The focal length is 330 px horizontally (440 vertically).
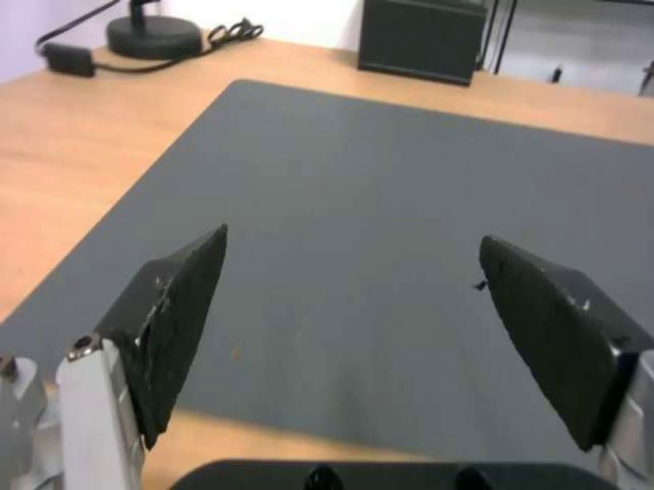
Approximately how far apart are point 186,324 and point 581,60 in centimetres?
340.2

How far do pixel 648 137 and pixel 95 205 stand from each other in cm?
67.8

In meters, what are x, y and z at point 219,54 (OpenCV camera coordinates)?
(-0.182, -0.246, 0.558)

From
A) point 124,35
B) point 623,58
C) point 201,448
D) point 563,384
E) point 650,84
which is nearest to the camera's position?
point 563,384

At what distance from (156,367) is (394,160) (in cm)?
28.9

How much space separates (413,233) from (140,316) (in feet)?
0.680

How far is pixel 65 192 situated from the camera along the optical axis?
0.798ft

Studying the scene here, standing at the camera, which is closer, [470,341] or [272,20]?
[470,341]

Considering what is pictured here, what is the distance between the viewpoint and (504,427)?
0.516 ft

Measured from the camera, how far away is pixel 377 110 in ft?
1.422

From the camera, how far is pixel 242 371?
0.160 m

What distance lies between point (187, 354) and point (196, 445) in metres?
0.053

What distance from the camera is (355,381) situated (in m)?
0.164

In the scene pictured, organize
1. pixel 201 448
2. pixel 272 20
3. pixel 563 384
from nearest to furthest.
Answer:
pixel 563 384, pixel 201 448, pixel 272 20

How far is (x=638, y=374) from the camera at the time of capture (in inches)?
2.77

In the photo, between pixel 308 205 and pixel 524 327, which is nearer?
pixel 524 327

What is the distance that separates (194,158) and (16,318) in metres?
0.163

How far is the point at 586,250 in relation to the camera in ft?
0.852

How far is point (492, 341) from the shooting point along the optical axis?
0.623 ft

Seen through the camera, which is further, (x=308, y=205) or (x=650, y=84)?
(x=650, y=84)

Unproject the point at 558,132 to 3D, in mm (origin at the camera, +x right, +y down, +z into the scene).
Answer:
(315, -116, 442)

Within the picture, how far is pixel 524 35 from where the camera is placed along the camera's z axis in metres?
2.529

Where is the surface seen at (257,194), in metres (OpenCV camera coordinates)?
(-0.056, -0.032, 0.269)
